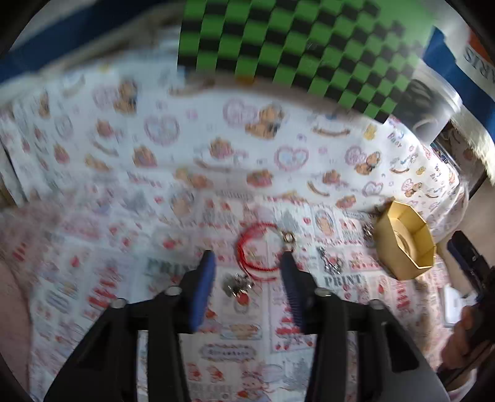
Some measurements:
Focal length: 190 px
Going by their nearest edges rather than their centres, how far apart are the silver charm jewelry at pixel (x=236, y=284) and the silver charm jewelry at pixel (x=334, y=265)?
84 millimeters
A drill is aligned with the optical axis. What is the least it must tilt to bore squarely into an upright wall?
48 deg
